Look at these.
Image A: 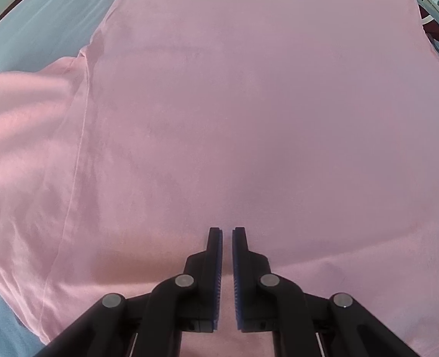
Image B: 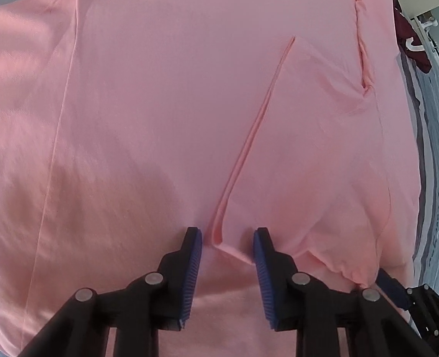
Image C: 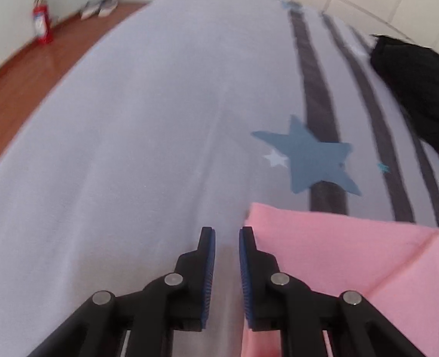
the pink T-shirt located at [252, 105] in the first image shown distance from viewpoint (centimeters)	17.7
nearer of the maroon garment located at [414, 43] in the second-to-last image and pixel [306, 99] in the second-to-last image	pixel [306, 99] in the second-to-last image
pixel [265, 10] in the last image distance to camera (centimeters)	41.8
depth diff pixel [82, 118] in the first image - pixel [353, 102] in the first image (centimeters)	-4.1
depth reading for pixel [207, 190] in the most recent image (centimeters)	15.8
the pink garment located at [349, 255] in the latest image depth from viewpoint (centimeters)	14.4
